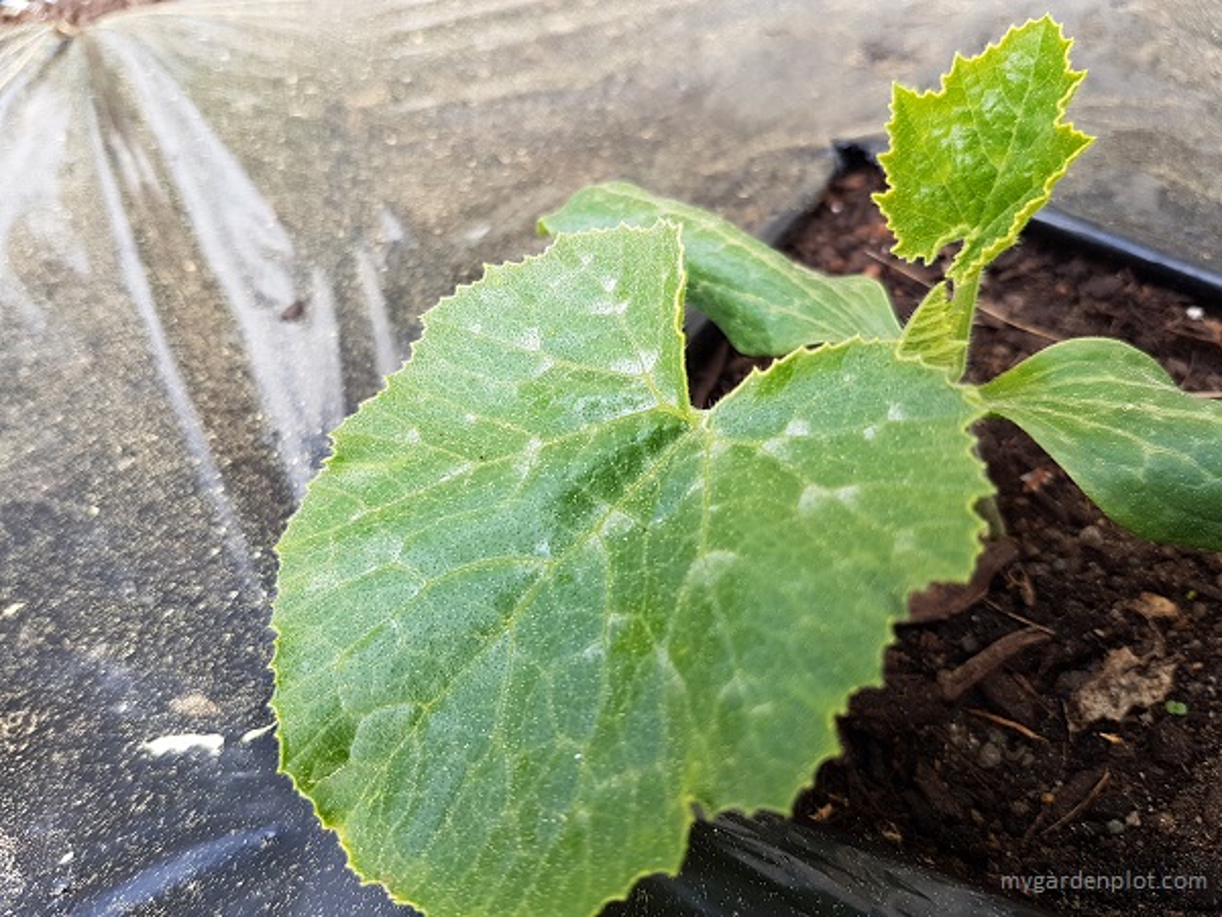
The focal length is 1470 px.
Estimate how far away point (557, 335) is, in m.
0.23
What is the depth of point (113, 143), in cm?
31.9
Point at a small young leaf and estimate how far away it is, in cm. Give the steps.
Pixel: (740, 276)
Opposite edges: (573, 198), (895, 337)
Apparent span = √((895 - 573)² + (337 - 198)²) = 351 px
Physical span ≈ 6.3 cm
Depth = focal length × physical span / apparent span = 1470 × 6.3 / 351 = 26.4 cm
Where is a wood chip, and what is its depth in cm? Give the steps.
Pixel: (988, 661)
Opposite edges: (941, 691), (1041, 630)
Apparent span = √((1041 - 941)² + (691 - 630)²) = 117 px
Physical span ≈ 2.1 cm
Depth = focal length × physical span / apparent span = 1470 × 2.1 / 117 = 26.4 cm
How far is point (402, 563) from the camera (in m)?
0.22
